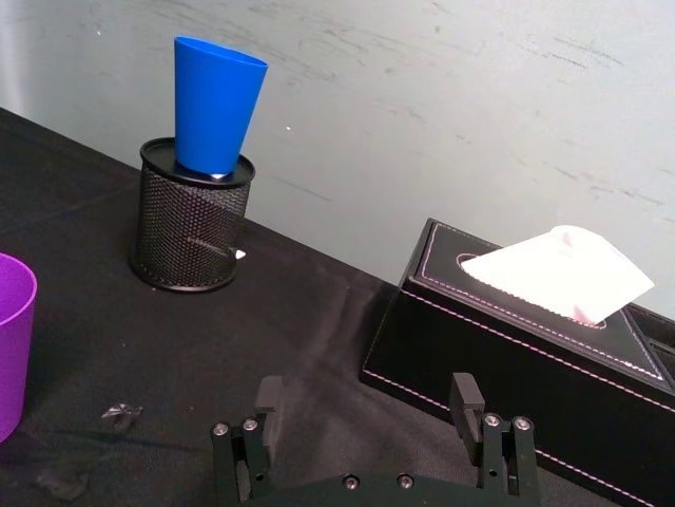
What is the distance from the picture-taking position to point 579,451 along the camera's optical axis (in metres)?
0.273

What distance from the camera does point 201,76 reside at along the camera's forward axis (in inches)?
10.35

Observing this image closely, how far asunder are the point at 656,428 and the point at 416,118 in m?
0.489

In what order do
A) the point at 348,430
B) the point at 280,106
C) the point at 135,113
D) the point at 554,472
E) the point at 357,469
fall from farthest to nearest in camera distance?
the point at 135,113, the point at 280,106, the point at 554,472, the point at 348,430, the point at 357,469

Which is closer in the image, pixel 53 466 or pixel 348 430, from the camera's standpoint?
pixel 53 466

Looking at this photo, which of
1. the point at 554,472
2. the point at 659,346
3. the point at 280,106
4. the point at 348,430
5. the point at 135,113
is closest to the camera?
the point at 348,430

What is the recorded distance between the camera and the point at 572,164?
57.2cm

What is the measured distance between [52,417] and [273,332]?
0.491 feet

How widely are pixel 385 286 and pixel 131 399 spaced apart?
262 millimetres

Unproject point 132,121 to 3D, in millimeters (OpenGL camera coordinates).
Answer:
(-398, 257, -803)

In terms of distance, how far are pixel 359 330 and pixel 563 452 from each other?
0.171 m

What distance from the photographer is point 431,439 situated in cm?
27.9

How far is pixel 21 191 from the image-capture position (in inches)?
14.96

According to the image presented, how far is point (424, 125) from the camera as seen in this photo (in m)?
0.621

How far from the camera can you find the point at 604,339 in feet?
0.897

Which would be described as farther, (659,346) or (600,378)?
(659,346)

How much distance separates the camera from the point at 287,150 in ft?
2.338

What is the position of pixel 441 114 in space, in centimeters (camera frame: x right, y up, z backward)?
(15.3, 20.4, -60.7)

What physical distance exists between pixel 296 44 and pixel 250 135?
17.0 cm

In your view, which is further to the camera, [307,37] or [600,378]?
[307,37]

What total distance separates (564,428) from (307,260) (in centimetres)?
26.4

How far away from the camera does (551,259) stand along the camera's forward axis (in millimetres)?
293

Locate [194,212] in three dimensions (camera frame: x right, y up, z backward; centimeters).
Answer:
(-10.1, 2.9, -29.5)
